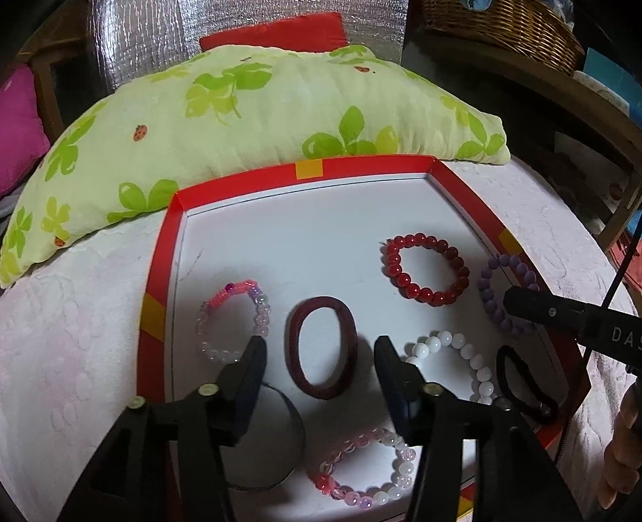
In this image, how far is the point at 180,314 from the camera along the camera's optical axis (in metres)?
0.145

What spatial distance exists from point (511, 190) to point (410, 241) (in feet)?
0.860

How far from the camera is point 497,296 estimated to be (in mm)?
156

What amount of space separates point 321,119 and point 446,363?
0.787ft

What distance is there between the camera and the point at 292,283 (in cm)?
16.1

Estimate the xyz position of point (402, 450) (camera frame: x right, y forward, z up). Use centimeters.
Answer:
(4.2, 9.5, -9.5)

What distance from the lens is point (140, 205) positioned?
20.7 cm

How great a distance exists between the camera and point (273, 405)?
0.365ft

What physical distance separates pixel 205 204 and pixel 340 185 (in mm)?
127

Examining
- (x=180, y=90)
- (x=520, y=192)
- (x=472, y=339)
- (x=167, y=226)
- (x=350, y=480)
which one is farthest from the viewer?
(x=520, y=192)

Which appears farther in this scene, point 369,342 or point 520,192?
point 520,192

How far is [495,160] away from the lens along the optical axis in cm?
32.1

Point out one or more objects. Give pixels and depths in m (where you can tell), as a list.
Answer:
- green leaf-print pillow (244,115): 0.213 m
- red bead bracelet (425,268)
- purple bead bracelet (488,296)
- white bead bracelet (461,357)
- maroon hair tie (322,346)
- pink-and-clear bracelet (232,319)

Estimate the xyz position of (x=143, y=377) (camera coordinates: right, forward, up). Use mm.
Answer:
(-93, 96, -59)

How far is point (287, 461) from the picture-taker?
9.2 centimetres

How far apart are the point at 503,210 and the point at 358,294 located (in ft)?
0.771

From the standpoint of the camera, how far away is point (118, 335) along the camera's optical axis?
0.445 ft
